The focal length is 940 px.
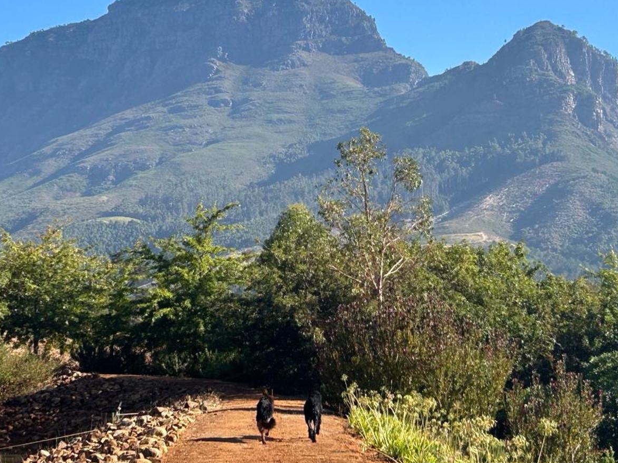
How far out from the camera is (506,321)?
34913 mm

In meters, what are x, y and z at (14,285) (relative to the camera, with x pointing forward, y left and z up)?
(44.06, 13.74, -2.50)

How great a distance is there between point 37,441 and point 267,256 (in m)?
11.5

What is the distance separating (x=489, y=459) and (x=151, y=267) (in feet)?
104

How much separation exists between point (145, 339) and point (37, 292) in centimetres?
641

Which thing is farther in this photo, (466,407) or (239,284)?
(239,284)

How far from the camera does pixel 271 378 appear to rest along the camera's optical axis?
115ft

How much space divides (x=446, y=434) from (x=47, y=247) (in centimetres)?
4478

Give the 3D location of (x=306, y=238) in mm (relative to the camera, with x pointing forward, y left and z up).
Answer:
(40186, 123, -281)

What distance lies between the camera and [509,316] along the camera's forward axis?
35660 millimetres

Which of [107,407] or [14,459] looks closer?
[14,459]

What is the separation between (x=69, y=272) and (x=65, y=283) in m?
1.12

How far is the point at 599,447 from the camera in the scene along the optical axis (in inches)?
1121

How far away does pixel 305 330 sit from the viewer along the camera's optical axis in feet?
104

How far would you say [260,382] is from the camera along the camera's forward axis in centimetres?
3567

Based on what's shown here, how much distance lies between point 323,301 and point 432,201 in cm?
635

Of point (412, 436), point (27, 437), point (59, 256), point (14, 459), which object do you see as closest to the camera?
point (412, 436)

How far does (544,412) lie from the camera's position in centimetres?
2273

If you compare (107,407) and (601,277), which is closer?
(107,407)

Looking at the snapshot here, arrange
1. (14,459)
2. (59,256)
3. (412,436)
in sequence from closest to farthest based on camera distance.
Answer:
(412,436) → (14,459) → (59,256)

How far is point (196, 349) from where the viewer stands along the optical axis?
39.5 m

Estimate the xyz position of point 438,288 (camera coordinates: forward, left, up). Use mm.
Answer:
(34057, -4674, -2064)

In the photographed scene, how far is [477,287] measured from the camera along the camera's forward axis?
3653 cm
